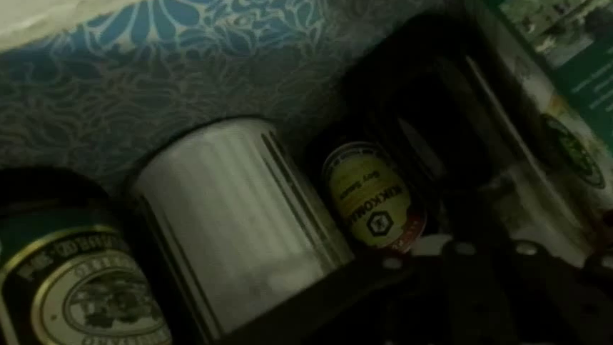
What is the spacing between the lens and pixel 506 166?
0.250 m

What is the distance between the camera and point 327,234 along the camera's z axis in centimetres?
21.1

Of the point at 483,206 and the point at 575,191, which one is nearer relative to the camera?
the point at 483,206

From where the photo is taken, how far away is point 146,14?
0.491 feet

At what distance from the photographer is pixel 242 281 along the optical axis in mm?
194

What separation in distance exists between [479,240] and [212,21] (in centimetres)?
10.2

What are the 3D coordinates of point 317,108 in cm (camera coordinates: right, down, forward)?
(0.5, -3.0, 24.8)

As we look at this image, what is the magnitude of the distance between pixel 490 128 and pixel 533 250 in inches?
5.31

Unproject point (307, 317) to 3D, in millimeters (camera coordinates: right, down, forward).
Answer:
(0, 28, 101)

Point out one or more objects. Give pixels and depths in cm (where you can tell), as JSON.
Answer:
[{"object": "dark-bottomed glass bottle", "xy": [439, 118]}, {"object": "Kikkoman soy sauce bottle", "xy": [374, 197], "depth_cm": 25.6}, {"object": "grey can", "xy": [235, 219], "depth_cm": 19.8}, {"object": "olive oil tin", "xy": [85, 313], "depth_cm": 15.8}]

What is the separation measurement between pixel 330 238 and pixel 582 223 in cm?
13.3

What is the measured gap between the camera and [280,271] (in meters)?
0.194

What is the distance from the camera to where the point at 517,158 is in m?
0.248

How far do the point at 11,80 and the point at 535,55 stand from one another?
170 mm

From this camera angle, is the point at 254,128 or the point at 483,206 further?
the point at 254,128

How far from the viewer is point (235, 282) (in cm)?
19.4

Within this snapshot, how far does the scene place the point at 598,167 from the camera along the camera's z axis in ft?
0.637

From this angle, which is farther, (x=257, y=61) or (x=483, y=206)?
(x=257, y=61)
